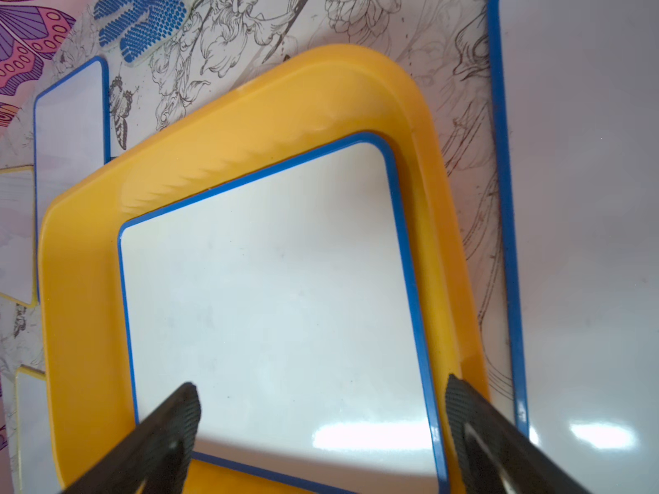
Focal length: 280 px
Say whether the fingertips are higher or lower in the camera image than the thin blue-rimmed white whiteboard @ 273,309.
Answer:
lower
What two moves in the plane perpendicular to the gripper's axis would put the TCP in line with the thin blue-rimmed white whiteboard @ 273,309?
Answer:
left by 40 mm, down by 53 mm
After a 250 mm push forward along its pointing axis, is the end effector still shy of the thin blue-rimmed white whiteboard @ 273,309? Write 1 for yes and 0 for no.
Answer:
0
